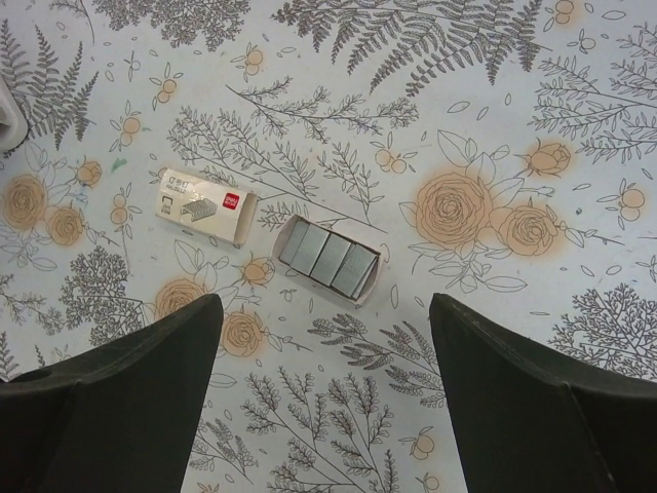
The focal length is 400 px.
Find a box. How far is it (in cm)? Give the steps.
Location: (220, 211)
Endpoints: (157, 194), (252, 221)
Apparent size = √((252 − 157)² + (221 − 194)²) = 99 px
Real size ≈ 5.7 cm
Depth = focal length × real size / apparent size = 400 × 5.7 / 99 = 23.0 cm
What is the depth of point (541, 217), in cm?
21.0
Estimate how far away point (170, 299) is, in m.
0.252
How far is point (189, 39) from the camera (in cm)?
26.2
